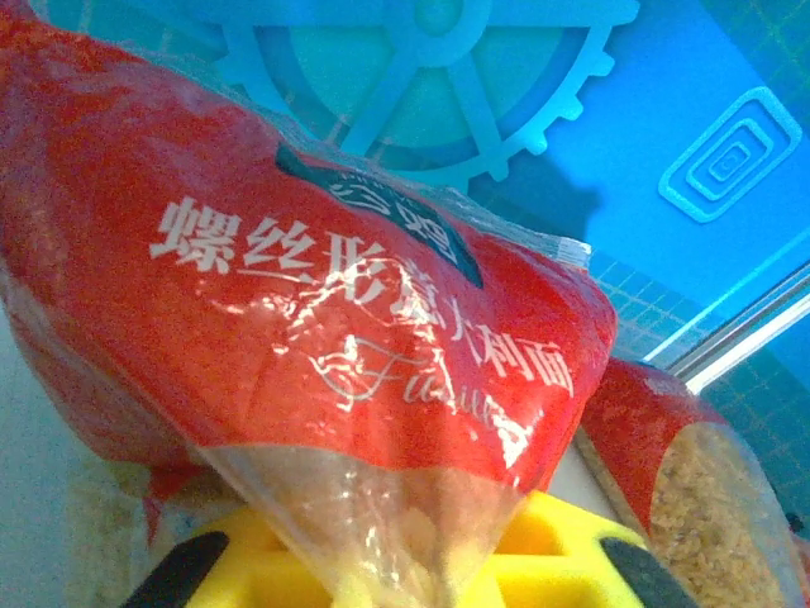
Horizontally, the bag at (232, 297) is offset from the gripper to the left.
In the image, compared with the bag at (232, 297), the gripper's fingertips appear lower.
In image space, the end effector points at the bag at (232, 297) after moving up.
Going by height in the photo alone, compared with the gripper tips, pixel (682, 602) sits lower.
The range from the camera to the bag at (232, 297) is 6.3 centimeters.
